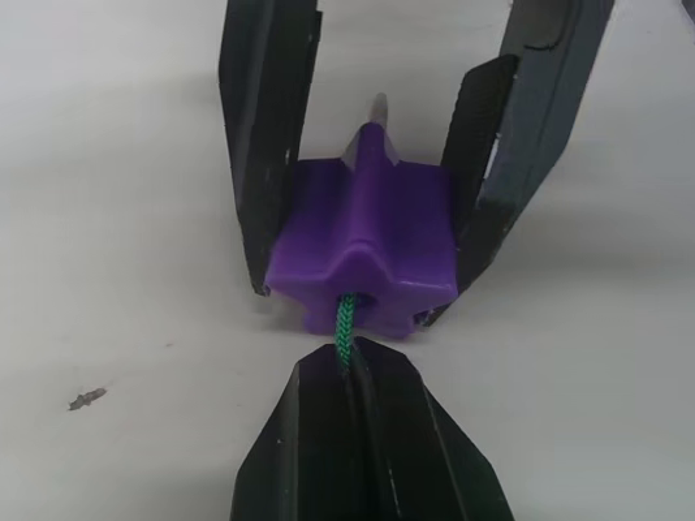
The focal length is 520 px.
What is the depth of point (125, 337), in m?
0.116
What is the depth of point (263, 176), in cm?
9.0
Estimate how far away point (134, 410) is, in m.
0.107
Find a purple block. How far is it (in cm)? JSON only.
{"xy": [361, 246], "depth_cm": 8.2}
